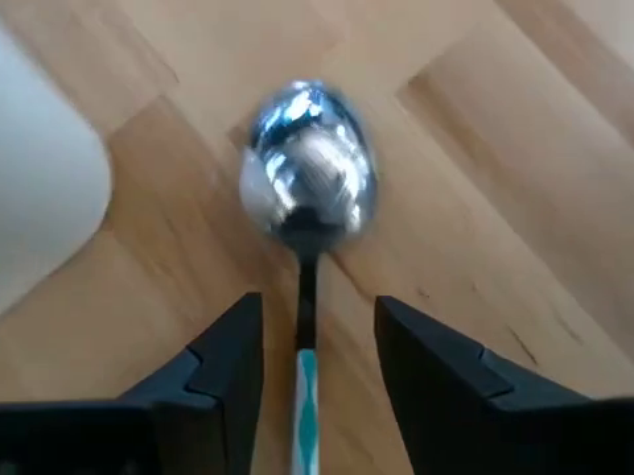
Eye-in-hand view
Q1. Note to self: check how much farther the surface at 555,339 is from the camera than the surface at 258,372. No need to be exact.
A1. 3 cm.

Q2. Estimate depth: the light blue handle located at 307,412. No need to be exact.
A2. 11 cm.

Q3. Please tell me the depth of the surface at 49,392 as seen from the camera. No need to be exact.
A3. 11 cm.

